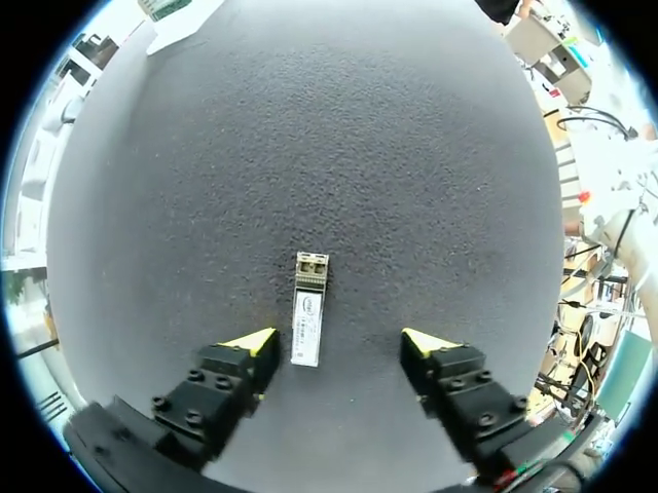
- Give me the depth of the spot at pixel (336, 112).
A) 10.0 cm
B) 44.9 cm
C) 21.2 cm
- A)
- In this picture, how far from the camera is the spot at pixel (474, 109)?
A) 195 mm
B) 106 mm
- B)
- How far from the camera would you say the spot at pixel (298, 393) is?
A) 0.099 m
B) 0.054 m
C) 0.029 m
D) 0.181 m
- A)
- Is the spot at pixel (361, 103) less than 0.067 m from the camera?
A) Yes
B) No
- B)
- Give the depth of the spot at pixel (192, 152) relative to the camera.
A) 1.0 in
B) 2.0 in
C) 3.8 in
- C)
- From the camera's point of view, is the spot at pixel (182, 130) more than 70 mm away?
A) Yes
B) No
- A)
